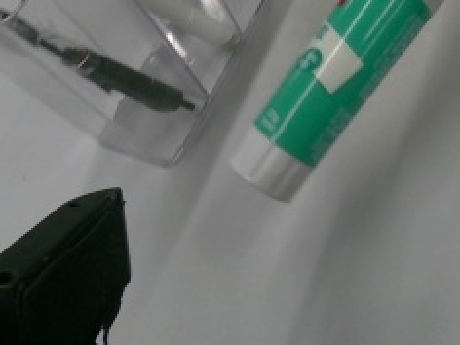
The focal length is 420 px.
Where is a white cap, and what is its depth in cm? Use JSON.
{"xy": [266, 166], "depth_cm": 13.0}
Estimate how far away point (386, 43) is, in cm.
12.0
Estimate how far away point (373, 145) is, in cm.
18.6
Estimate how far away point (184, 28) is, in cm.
19.4
